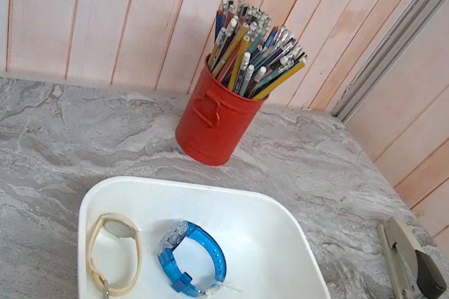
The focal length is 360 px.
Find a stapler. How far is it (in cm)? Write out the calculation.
Position in the image: (409, 261)
Edge pixels: (388, 274), (428, 254)
Apparent size = √((428 − 388)² + (274 − 254)²) = 45 px
Actual size ≈ 6.2 cm
Depth = focal length × actual size / apparent size = 360 × 6.2 / 45 = 49.6 cm
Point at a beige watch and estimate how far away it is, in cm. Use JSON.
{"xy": [117, 223], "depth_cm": 35.4}
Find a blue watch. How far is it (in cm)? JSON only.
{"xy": [183, 230], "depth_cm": 36.4}
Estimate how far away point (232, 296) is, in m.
0.382
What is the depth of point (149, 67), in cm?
56.8
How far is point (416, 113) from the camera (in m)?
0.721
